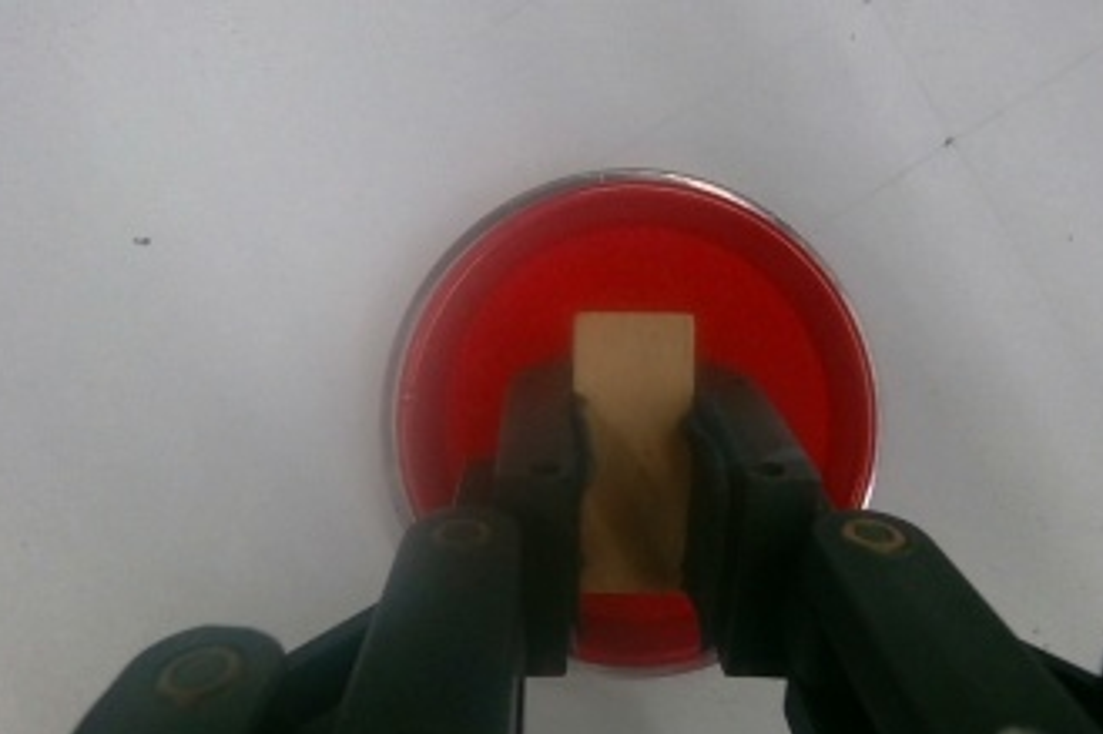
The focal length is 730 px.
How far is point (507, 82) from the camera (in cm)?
12.7
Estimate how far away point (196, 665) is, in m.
0.060
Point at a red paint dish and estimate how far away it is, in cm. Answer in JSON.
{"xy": [628, 239], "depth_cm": 11.6}
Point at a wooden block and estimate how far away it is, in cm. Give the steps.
Position in the image: (631, 346)
Edge pixels: (633, 313), (633, 591)
Size in the image = 591 − 313 = 278 px
Physical size ≈ 3.5 cm
Distance = focal length × physical size ÷ size in the image = 730 × 3.5 ÷ 278 = 9.2 cm
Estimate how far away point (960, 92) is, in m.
0.135
